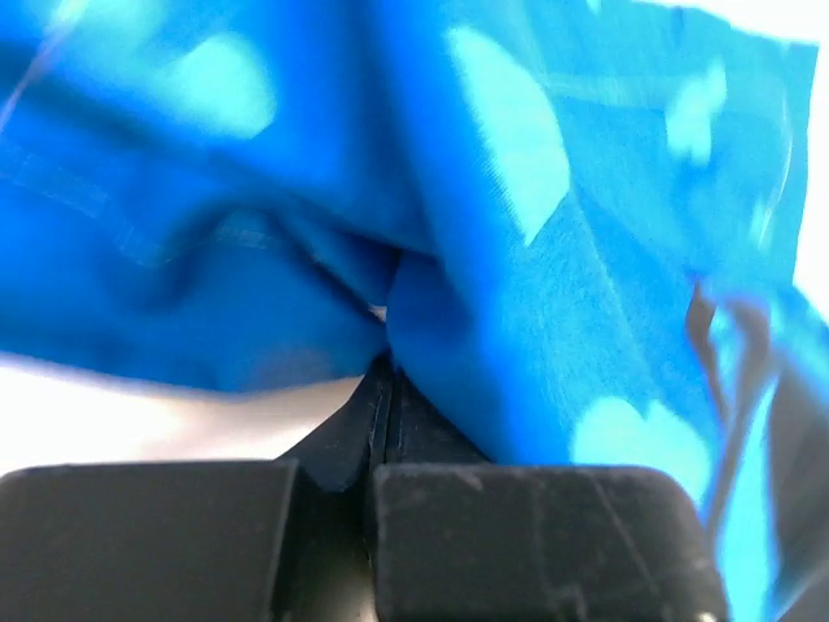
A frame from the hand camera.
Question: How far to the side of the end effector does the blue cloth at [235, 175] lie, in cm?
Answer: 3.6 centimeters to the left

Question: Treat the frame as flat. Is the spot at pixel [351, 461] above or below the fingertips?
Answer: below

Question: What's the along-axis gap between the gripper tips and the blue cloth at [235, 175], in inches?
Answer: approx. 0.6 inches

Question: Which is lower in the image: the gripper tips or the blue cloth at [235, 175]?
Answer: the gripper tips

